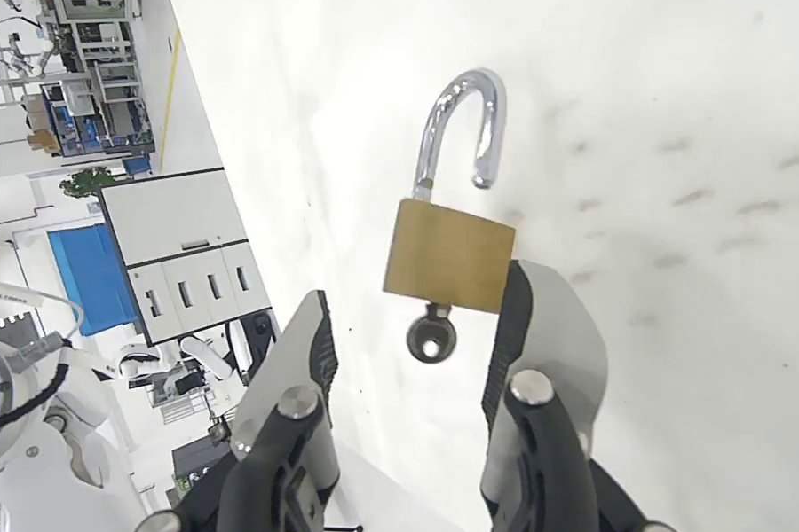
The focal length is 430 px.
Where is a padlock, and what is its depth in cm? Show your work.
Location: (449, 258)
Opposite edges: (400, 205), (506, 225)
Span in pixels = √((506 − 400)² + (225 − 205)²) = 108 px
Real span ≈ 3.5 cm
Distance = focal length × real span / span in pixels = 430 × 3.5 / 108 = 13.9 cm
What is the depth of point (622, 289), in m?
0.128
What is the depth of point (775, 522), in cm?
11.2
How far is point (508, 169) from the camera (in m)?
0.150
